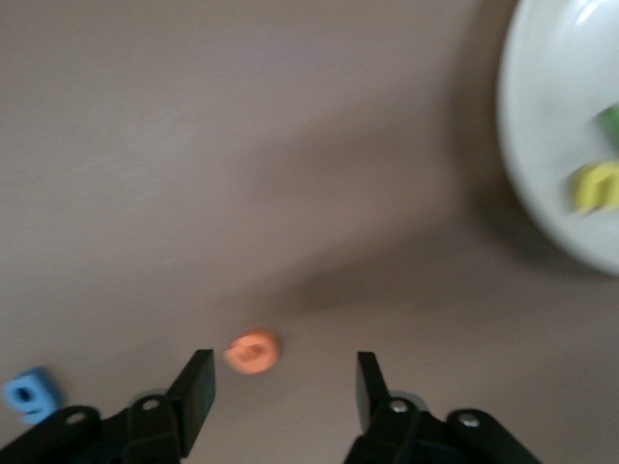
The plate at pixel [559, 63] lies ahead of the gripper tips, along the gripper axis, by 0.03 metres.
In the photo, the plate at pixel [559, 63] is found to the right of the gripper.
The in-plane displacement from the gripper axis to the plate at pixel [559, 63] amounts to 0.13 metres to the right and 0.14 metres up.
